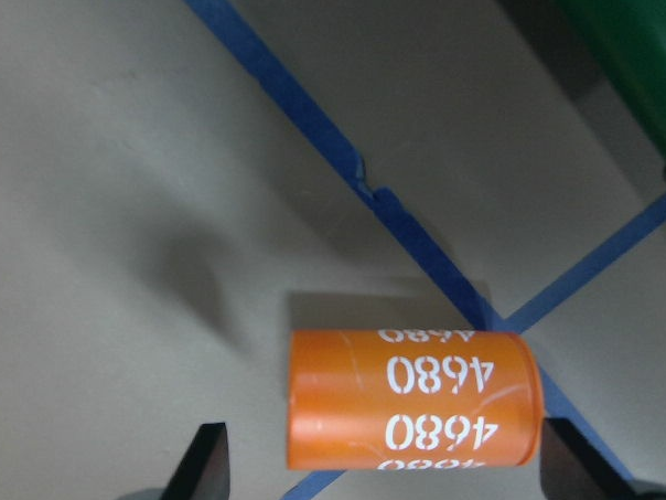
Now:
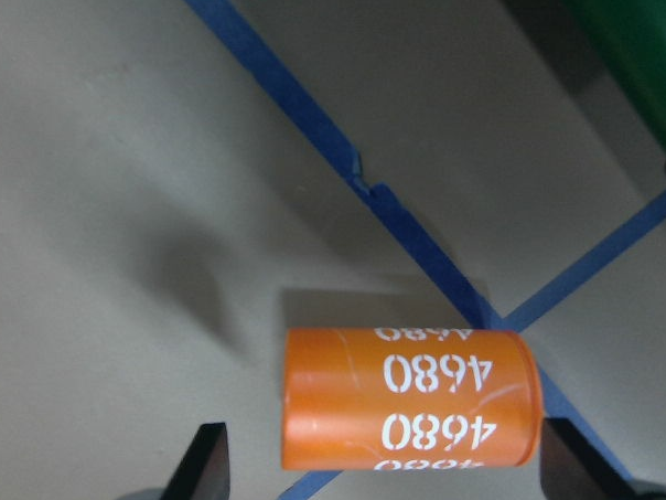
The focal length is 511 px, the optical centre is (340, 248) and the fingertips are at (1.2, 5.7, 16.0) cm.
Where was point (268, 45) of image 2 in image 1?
[273, 52]
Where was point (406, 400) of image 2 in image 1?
[409, 401]
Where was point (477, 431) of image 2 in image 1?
[479, 431]
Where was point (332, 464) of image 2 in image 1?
[336, 464]
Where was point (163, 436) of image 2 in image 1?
[169, 436]
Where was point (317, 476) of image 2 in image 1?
[321, 475]
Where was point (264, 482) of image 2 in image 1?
[267, 482]
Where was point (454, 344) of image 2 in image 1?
[456, 346]
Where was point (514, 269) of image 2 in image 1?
[515, 272]
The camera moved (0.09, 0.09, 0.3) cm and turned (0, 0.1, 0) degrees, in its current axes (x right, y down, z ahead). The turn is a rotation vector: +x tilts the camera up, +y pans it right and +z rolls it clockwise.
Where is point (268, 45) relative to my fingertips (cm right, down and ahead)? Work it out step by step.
In image 1: (273, 52)
Lens distortion: small
Without the rotation = (273, 52) rotated by (0, -0.1, 0) degrees = (272, 52)
Shift in y = 52 - 45 = 7 px, too small to triangulate
Estimated depth: about 16.2 cm
Right of the camera = (x - centre x) * depth / focal length = (268 - 340) * 16.2 / 511 = -2.3 cm
Down from the camera = (y - centre y) * depth / focal length = (45 - 248) * 16.2 / 511 = -6.4 cm
Offset = (right, down, depth) - fingertips = (-2.3, -6.4, 16.2) - (1.2, 5.7, 16.0) = (-3.5, -12.1, 0.2) cm
Would the fingertips close on that exact spot? no
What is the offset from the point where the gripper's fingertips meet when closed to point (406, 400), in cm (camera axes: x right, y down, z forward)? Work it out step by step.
In image 1: (409, 401)
Lens distortion: small
Without the rotation = (409, 401) rotated by (0, -0.1, 0) degrees = (408, 401)
Shift in x = 408 - 406 = 2 px, too small to triangulate
Estimated depth: about 15.5 cm
Right of the camera = (x - centre x) * depth / focal length = (406 - 340) * 15.5 / 511 = 2.0 cm
Down from the camera = (y - centre y) * depth / focal length = (400 - 248) * 15.5 / 511 = 4.6 cm
Offset = (right, down, depth) - fingertips = (2.0, 4.6, 15.5) - (1.2, 5.7, 16.0) = (0.8, -1.1, -0.5) cm
Would the fingertips close on that exact spot? maybe
